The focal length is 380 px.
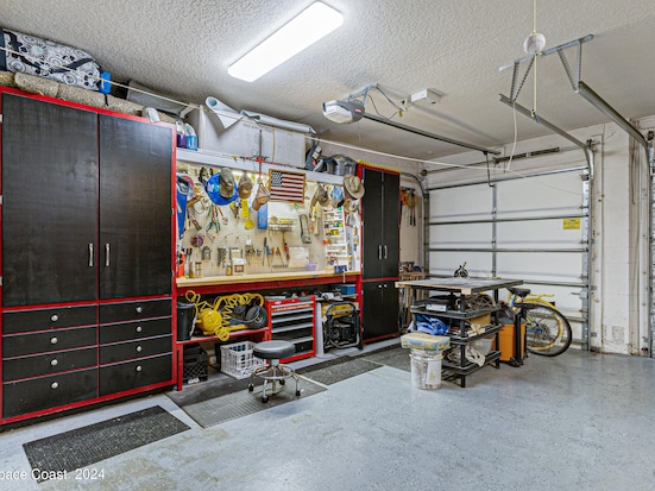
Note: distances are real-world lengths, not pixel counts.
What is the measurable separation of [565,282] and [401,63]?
399cm

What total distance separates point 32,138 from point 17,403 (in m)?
1.95

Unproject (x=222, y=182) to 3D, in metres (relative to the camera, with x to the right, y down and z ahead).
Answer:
(-1.15, -0.69, 4.10)

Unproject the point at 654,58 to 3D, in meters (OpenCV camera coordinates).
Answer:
(2.82, -1.61, 3.29)

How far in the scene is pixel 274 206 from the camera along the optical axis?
4.86 metres

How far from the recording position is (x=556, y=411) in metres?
3.13

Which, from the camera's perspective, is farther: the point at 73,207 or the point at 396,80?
the point at 396,80

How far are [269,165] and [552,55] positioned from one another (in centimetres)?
298

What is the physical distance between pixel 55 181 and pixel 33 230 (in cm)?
40

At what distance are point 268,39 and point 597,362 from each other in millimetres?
5039

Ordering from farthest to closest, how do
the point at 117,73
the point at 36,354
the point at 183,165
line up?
the point at 183,165 > the point at 117,73 > the point at 36,354

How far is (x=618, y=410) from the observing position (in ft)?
10.4

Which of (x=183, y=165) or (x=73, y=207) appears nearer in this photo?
(x=73, y=207)

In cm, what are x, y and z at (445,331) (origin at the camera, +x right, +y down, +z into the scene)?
(117, 85, 379)

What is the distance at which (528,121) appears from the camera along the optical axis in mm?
4946

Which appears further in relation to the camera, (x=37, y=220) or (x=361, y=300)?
(x=361, y=300)

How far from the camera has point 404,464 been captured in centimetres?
237

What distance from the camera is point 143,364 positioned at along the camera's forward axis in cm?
330

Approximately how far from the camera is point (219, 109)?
3998 mm

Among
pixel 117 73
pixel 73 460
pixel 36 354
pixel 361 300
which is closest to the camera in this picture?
pixel 73 460

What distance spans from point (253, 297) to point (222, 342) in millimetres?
616

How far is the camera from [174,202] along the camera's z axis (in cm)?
351

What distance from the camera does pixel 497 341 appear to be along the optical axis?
4494mm
